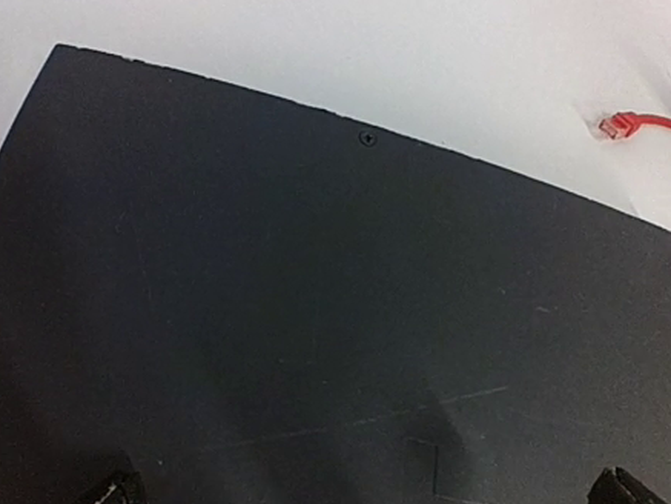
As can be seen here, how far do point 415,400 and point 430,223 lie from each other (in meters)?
0.055

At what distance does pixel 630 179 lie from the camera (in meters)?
0.259

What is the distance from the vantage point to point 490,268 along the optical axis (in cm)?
16.0

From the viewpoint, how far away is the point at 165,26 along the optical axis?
0.201 metres

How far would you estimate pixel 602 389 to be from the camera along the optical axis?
0.496 ft

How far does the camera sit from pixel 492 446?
13.6 cm

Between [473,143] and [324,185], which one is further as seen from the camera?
[473,143]

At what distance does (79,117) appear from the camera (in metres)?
0.138

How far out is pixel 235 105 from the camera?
15.5 centimetres

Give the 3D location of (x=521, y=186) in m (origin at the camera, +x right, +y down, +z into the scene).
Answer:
(0.066, -0.023, 0.178)

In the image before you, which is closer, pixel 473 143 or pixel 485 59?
pixel 473 143

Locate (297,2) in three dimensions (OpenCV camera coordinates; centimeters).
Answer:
(-1.9, -11.8, 22.9)

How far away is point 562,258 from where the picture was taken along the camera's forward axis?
0.169 m

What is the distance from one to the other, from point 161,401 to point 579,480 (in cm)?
12.1

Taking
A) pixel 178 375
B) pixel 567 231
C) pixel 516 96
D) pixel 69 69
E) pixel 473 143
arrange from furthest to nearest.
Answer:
pixel 516 96 > pixel 473 143 > pixel 567 231 > pixel 69 69 > pixel 178 375

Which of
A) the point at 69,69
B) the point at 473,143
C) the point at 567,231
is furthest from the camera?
the point at 473,143

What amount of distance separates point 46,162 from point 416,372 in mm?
118

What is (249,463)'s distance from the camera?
4.67 inches

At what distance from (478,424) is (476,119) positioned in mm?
150

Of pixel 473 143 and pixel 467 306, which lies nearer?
pixel 467 306

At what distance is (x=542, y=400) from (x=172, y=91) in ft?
0.480

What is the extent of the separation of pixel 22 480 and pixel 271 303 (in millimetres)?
78

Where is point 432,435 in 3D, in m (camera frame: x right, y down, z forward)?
(0.026, 0.050, 0.134)
